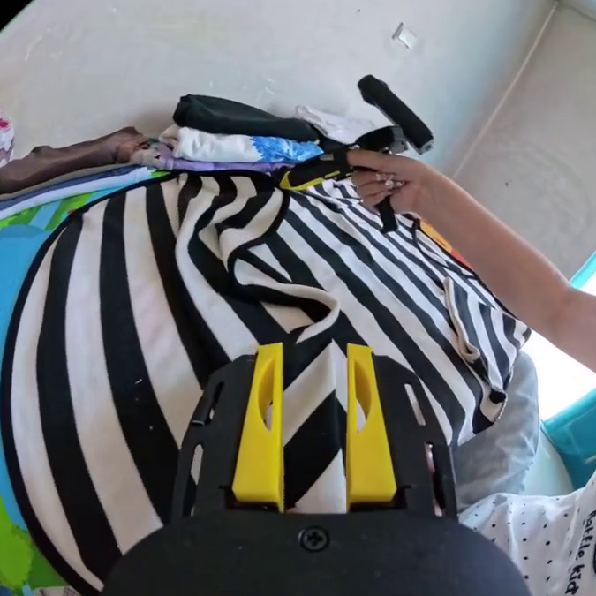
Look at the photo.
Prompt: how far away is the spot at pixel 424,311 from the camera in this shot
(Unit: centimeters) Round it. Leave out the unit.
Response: 41

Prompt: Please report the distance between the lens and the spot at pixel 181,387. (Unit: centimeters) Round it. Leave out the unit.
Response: 21

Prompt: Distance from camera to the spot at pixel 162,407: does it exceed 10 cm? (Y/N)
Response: Y

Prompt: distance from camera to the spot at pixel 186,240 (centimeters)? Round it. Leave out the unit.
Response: 37

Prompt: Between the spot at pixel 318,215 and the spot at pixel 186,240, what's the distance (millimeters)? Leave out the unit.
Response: 332

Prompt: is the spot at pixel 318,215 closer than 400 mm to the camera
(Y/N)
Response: N

